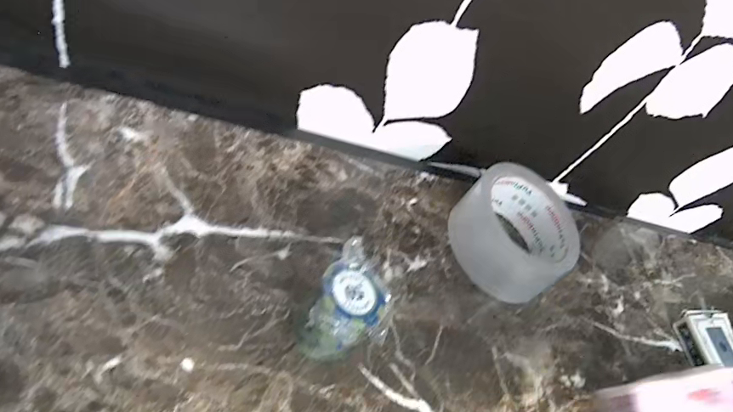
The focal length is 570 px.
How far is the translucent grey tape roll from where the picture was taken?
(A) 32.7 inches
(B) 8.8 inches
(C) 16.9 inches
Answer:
C
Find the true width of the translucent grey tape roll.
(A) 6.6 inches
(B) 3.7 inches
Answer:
B
